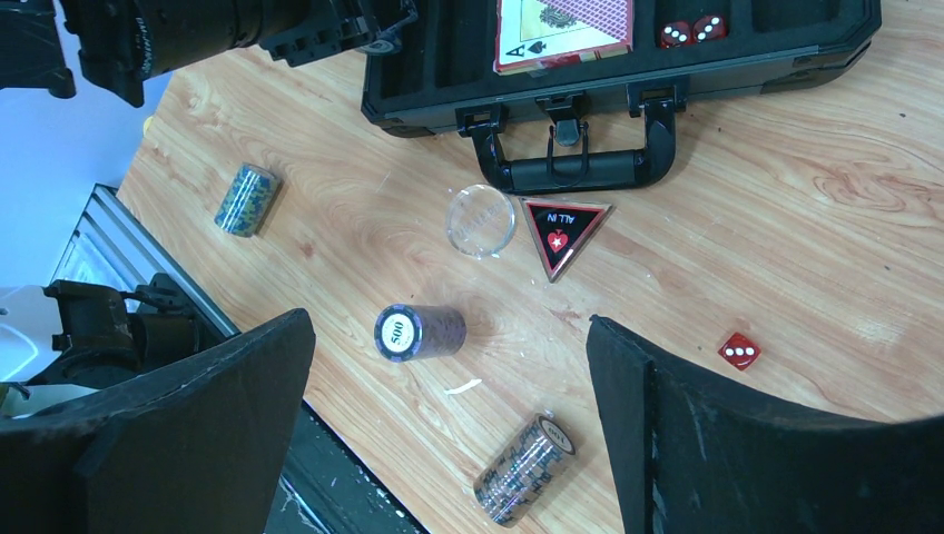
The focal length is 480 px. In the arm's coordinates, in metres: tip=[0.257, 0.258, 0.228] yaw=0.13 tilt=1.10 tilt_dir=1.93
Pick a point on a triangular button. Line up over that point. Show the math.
Triangular button: at (561, 221)
Going straight down, the gripper lands at: (589, 335)
Gap right in the image: about -0.014 m
Gap up in the image: about 0.083 m
Image right, in the arm's axes = (cos(yaw), sin(yaw)) = (cos(0.13), sin(0.13)) = (0.992, 0.130)
Image up, in the arm's axes = (-sin(yaw), cos(yaw)) = (-0.130, 0.992)
Move = gap right * image right + gap up * image up = -0.014 * (0.992, 0.130) + 0.083 * (-0.130, 0.992) = (-0.025, 0.081) m
Target = tip + move = (0.257, 0.258) + (-0.025, 0.081) = (0.232, 0.339) m
Distance to move = sqrt((-0.025)^2 + 0.081^2) = 0.085 m
Already lined up (within 0.02 m)? 0.085 >= 0.02, so no
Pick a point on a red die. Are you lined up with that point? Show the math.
Red die: at (738, 350)
Going straight down, the gripper lands at: (589, 335)
Gap right in the image: about 0.091 m
Gap up in the image: about -0.012 m
Image right, in the arm's axes = (cos(yaw), sin(yaw)) = (cos(0.13), sin(0.13)) = (0.992, 0.130)
Image up, in the arm's axes = (-sin(yaw), cos(yaw)) = (-0.130, 0.992)
Move = gap right * image right + gap up * image up = 0.091 * (0.992, 0.130) + (-0.012) * (-0.130, 0.992) = (0.092, 0.000) m
Target = tip + move = (0.257, 0.258) + (0.092, 0.000) = (0.349, 0.258) m
Distance to move = sqrt(0.092^2 + 0.000^2) = 0.092 m
Lined up (within 0.02 m)? 0.092 >= 0.02, so no
